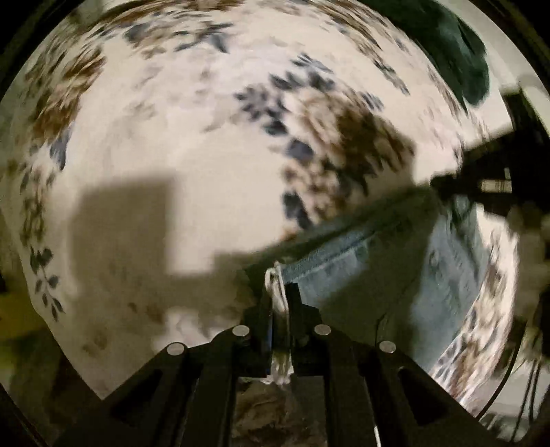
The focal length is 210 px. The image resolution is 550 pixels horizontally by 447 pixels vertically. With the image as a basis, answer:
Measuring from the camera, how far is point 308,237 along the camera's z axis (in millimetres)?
186

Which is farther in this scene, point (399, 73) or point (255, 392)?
point (399, 73)

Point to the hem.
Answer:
[276, 285]

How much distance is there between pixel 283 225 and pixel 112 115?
223mm

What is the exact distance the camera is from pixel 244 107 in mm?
193

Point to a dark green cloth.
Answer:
[457,58]

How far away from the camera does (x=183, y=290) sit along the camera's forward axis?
15.3 cm

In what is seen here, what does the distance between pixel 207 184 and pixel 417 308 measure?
0.249 metres

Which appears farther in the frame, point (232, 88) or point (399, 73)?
point (399, 73)

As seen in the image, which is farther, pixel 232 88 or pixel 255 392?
pixel 232 88

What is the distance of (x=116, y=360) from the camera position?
0.122m

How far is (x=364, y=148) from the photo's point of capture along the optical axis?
227 mm

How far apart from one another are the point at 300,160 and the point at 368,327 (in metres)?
0.170

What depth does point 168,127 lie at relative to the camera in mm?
169

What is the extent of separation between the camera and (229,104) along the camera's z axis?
189mm

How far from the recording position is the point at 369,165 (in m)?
0.223

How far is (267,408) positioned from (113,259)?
0.193 meters

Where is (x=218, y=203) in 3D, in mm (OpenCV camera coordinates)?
(-47, -23, 172)

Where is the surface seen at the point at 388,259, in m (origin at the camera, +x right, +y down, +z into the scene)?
(0.110, 0.027, 0.182)
